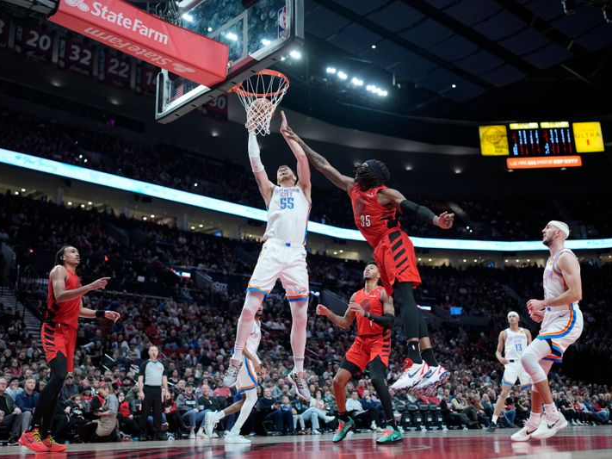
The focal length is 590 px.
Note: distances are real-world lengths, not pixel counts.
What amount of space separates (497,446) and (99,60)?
82.0ft

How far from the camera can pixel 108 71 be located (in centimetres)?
2596

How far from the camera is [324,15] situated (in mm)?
21089

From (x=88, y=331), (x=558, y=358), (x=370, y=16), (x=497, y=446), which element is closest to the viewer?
(x=497, y=446)

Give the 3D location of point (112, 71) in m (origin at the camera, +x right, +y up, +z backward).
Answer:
(-8.67, 7.05, -26.13)

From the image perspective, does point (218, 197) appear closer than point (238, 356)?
No

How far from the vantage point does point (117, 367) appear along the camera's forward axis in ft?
48.5

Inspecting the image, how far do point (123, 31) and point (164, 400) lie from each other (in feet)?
26.2

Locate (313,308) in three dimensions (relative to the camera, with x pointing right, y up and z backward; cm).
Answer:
(38, -391, -2893)

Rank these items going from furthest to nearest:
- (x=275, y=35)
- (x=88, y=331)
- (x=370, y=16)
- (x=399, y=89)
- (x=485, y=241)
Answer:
1. (x=485, y=241)
2. (x=399, y=89)
3. (x=370, y=16)
4. (x=88, y=331)
5. (x=275, y=35)

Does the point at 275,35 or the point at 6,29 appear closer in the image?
the point at 275,35

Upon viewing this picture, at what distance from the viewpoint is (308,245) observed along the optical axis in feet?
132

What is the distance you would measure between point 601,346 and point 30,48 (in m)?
30.1

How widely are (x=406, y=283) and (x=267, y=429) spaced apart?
882 centimetres

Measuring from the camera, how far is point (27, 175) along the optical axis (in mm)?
29866

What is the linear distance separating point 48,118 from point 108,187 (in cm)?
498

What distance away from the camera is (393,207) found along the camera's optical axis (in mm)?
6033

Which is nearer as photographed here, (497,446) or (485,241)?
(497,446)

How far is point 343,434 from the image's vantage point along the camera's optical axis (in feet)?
22.7

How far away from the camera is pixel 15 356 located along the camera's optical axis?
14.6 meters

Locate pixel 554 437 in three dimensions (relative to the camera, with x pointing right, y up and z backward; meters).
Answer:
(3.12, -2.61, -7.40)

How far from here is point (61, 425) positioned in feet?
34.0

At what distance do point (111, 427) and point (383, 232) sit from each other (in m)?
7.36
